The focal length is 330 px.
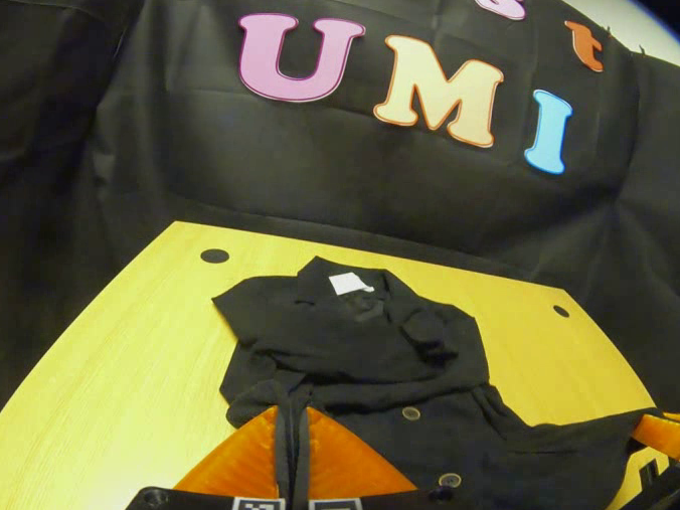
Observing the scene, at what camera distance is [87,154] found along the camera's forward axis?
0.580 metres

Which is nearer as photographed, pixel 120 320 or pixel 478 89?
pixel 120 320

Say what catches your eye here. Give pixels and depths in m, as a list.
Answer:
- black buttoned jacket [358, 352]: 0.346 m
- small white label [351, 284]: 0.507 m

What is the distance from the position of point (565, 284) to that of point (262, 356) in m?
0.932

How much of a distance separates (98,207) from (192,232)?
1.206ft

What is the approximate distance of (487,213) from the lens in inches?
33.45

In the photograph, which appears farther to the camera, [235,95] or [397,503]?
[235,95]

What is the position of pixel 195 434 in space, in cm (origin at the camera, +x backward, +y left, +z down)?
(-23.1, 13.0, 19.0)

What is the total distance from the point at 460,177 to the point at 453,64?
1.150ft

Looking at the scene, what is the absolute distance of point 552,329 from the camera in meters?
0.550

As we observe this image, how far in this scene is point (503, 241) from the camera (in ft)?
2.894

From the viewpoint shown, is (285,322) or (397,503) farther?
(285,322)

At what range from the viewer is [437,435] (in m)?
0.276

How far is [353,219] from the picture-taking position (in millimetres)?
848

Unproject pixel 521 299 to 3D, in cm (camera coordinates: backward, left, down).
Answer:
(-64.8, -42.5, 10.7)

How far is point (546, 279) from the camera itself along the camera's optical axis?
0.837 meters

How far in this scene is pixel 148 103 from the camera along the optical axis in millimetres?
642

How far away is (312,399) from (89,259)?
2.568 feet
